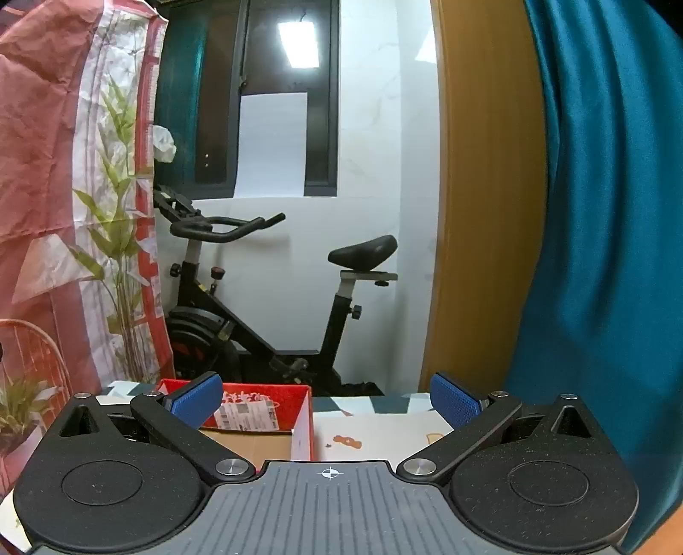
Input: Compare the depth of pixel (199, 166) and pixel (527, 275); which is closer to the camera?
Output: Pixel (527, 275)
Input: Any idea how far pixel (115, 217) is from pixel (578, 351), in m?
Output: 1.096 metres
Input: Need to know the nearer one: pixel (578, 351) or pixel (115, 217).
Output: Pixel (578, 351)
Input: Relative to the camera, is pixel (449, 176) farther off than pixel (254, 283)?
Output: No
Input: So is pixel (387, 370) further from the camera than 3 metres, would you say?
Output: No
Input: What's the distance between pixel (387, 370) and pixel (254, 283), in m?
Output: 0.762 metres
